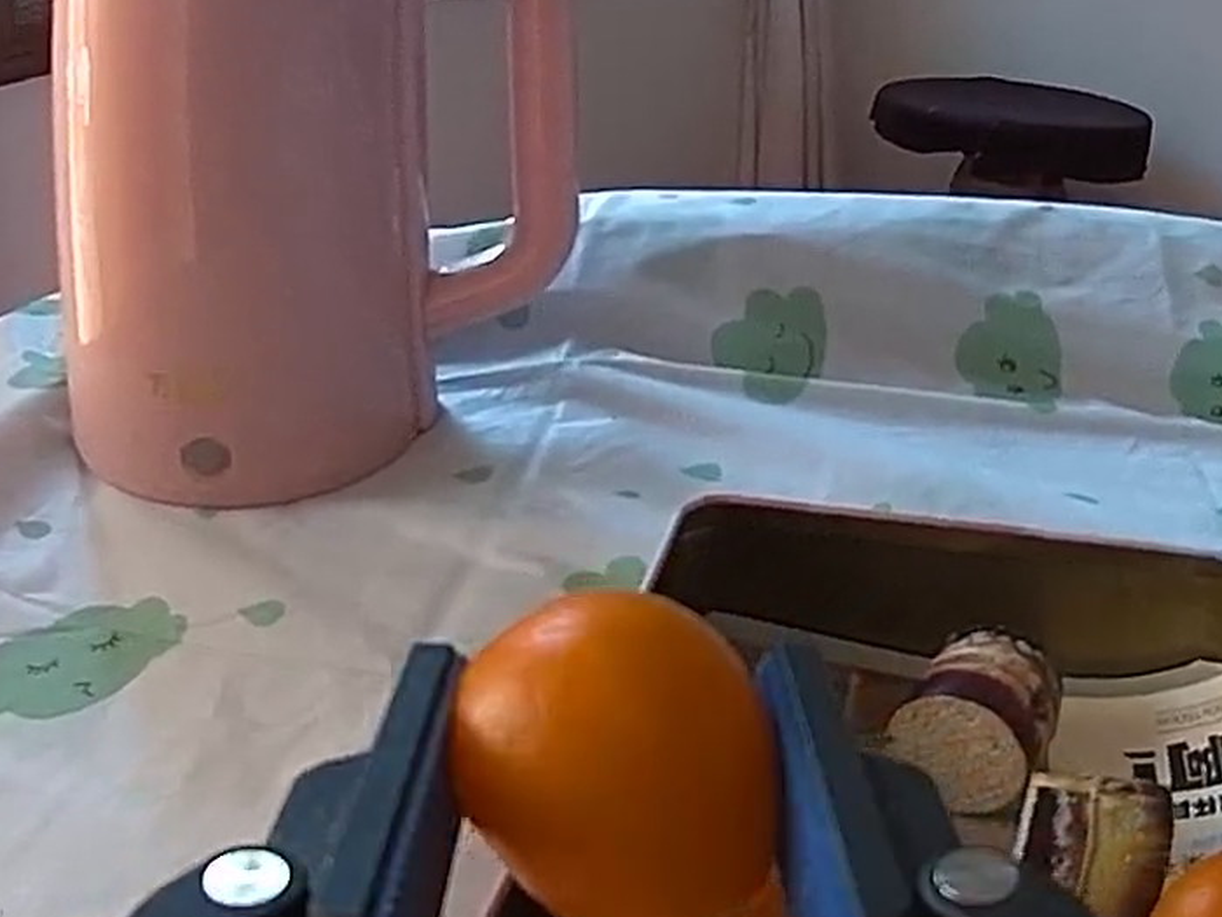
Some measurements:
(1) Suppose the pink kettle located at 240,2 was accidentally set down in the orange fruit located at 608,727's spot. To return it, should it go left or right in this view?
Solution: left
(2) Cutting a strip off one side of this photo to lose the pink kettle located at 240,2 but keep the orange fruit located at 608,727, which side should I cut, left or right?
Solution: left
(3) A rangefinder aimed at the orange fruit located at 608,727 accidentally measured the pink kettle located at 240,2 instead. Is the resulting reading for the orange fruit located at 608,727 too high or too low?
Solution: too high
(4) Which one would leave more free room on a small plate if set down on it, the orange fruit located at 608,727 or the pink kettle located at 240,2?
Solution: the orange fruit
